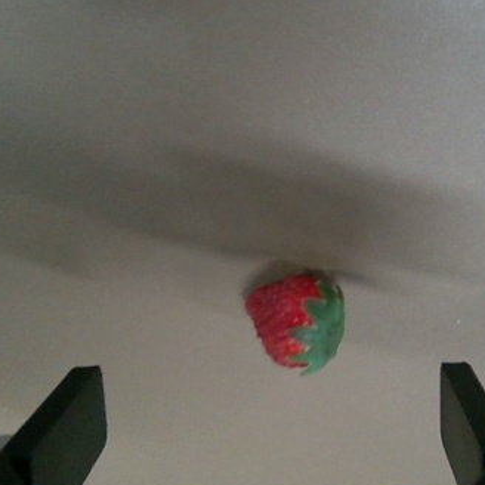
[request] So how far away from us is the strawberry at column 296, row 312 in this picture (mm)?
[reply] approx. 186 millimetres
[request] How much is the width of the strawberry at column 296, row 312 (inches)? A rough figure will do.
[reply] approx. 1 inch
